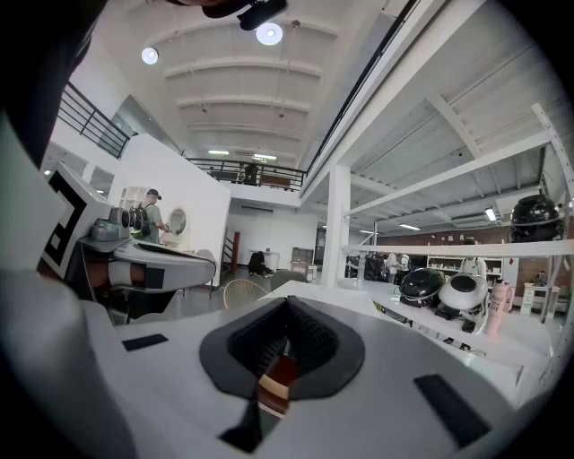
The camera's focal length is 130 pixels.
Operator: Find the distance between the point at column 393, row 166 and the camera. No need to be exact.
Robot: 1.79 m
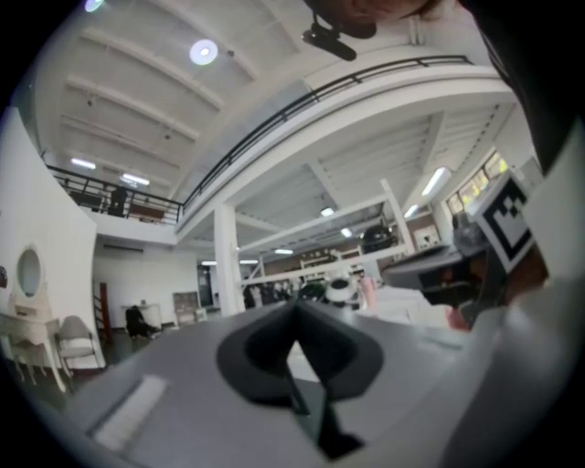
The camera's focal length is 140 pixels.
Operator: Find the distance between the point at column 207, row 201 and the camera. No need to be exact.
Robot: 2.11 m
